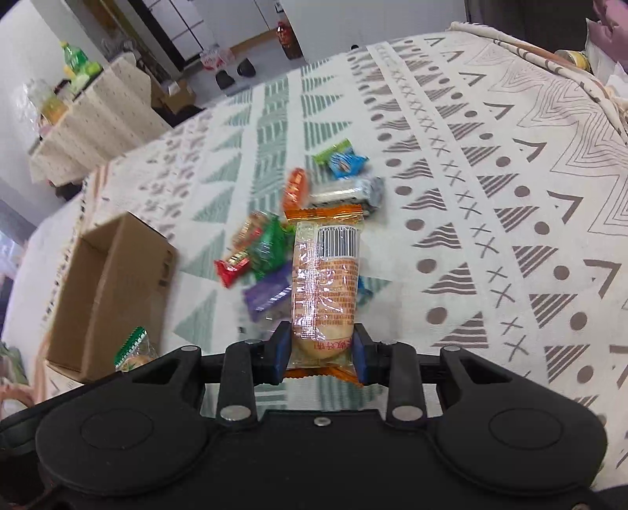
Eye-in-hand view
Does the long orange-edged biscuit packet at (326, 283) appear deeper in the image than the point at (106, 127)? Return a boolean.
false
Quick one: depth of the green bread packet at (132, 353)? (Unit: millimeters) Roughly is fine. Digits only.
178
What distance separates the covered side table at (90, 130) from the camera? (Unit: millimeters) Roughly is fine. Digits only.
667
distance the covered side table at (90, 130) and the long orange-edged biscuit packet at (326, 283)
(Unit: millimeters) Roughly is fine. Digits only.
1024
